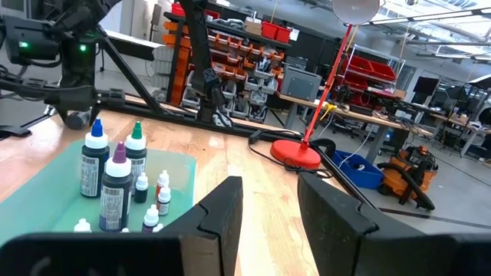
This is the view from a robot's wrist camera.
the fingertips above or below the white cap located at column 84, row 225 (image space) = above
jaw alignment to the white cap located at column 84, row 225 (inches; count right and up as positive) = [-7, -5]
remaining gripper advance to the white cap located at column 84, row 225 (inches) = 5
